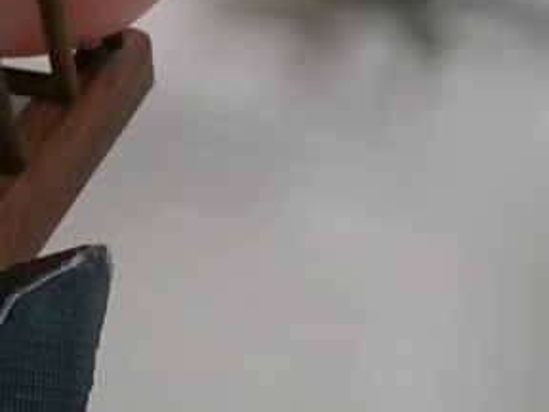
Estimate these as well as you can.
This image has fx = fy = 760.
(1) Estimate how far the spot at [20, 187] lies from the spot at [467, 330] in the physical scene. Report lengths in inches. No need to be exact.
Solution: Approximately 5 inches.
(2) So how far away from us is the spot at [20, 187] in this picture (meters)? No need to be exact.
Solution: Approximately 0.22 meters.
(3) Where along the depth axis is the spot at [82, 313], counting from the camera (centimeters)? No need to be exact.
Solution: Approximately 9 centimeters.
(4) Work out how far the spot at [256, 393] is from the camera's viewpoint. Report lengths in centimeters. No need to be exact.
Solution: Approximately 19 centimeters.
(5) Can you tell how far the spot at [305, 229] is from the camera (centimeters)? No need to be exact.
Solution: Approximately 23 centimeters.
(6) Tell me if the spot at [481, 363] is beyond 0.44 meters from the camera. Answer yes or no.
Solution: No.
